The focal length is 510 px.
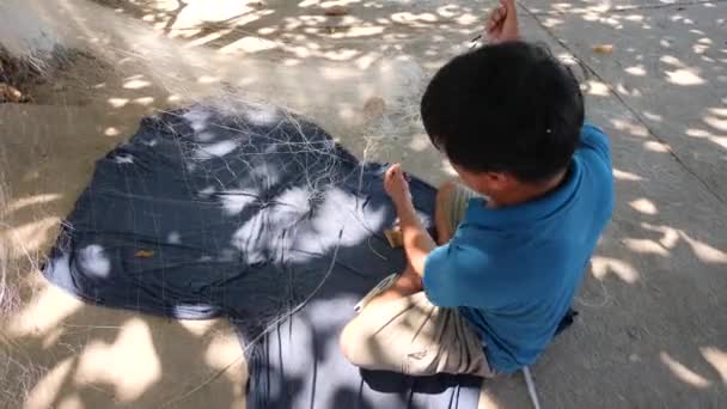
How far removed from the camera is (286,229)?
2275 mm

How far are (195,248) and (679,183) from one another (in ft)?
7.72

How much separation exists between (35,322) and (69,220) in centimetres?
52

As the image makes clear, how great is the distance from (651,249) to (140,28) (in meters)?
3.13

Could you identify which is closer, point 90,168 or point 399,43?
point 90,168

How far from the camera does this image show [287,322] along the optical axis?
1881 millimetres

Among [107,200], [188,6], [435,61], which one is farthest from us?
[188,6]

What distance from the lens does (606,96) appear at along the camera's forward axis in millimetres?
3189

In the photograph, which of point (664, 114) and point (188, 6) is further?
point (188, 6)

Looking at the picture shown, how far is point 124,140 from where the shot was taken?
9.00ft

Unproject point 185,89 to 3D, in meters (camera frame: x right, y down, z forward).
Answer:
(-1.02, -0.67, 2.94)

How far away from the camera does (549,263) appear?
111 cm

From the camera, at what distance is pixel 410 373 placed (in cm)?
161

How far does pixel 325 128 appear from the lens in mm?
2859

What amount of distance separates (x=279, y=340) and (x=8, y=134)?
193 cm

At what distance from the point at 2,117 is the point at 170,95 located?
857 mm

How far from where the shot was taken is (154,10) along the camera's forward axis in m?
4.43

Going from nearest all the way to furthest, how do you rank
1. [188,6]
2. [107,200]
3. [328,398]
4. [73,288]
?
1. [328,398]
2. [73,288]
3. [107,200]
4. [188,6]

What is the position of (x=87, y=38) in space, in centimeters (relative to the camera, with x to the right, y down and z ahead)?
(-161, -97, 298)

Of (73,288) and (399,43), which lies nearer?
(73,288)

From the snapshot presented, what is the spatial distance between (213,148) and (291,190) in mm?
546

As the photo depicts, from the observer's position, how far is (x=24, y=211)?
2.29 meters

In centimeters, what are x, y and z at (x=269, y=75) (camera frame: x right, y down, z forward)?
(-56, -76, 302)
